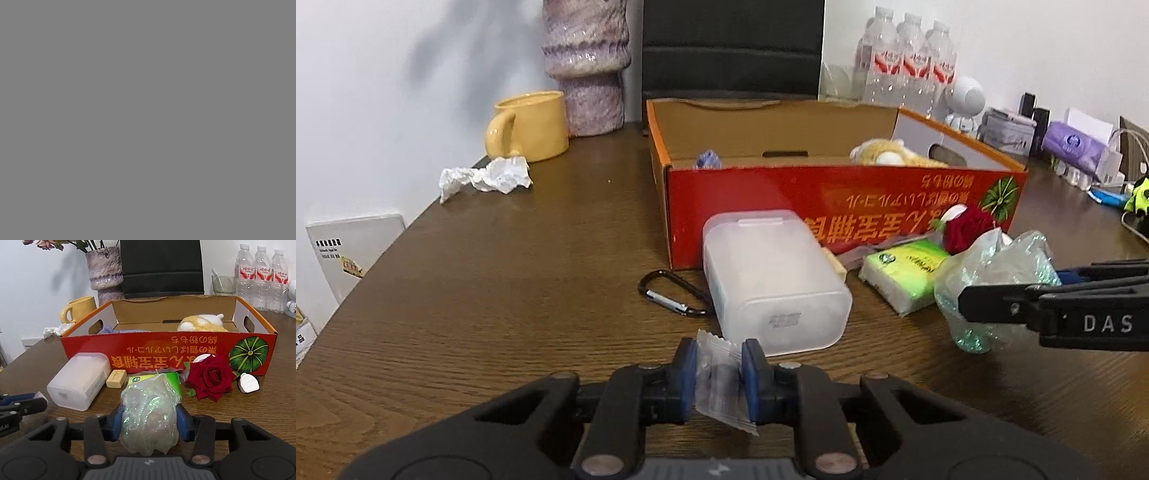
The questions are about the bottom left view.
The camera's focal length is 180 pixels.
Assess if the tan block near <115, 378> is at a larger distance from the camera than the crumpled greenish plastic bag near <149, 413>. yep
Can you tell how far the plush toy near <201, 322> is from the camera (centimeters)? About 27.5 centimeters.
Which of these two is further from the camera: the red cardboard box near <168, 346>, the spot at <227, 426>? The red cardboard box near <168, 346> is the more distant one.
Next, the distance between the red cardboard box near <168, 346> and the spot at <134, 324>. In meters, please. Somewhere around 0.252 meters.
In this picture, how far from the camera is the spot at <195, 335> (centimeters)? The depth is 21.5 centimeters.
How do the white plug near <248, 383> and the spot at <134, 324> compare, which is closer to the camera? The white plug near <248, 383>, by the look of it.
